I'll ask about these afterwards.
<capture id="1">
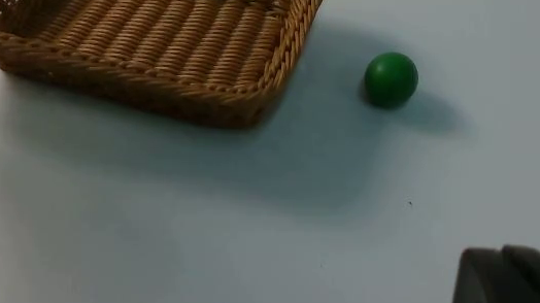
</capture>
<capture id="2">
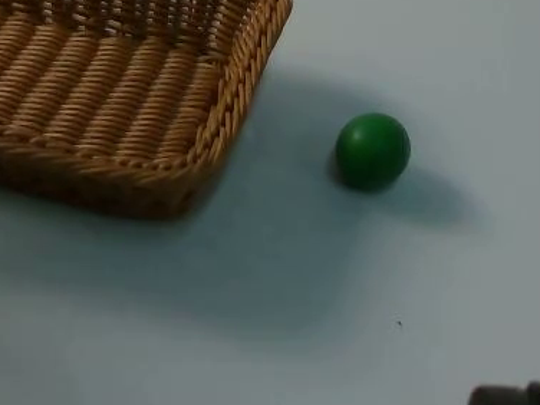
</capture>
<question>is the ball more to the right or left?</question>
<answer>right</answer>
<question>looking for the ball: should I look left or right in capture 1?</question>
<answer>right</answer>
